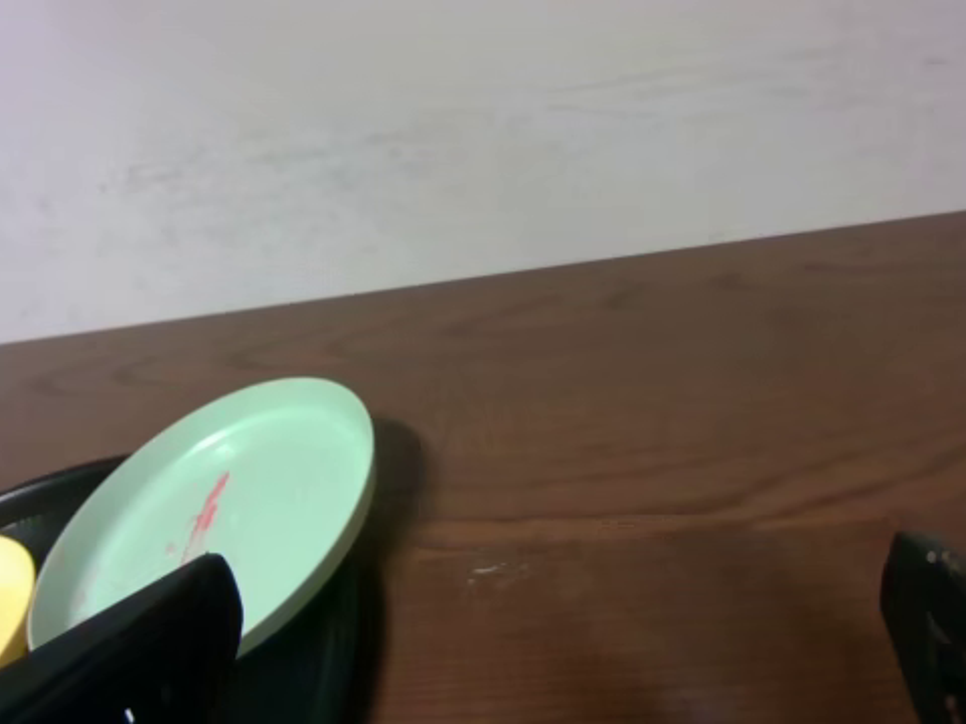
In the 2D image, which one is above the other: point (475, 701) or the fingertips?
The fingertips.
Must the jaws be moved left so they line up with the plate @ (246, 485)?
Yes.
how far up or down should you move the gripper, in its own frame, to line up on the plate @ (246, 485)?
Down: 0.147 metres.
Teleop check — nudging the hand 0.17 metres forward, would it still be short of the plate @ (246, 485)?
Yes.
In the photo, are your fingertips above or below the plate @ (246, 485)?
Below.
